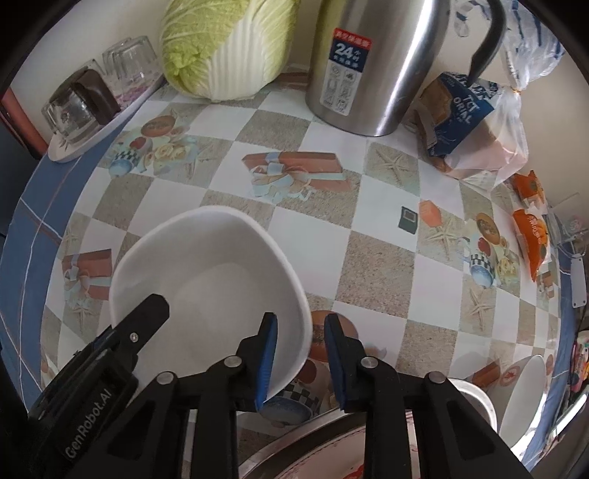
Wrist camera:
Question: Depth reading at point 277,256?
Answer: roughly 11.1 centimeters

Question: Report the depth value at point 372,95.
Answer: roughly 17.1 centimeters

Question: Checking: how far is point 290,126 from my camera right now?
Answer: roughly 21.7 centimeters

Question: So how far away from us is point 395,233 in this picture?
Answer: roughly 19.2 centimeters

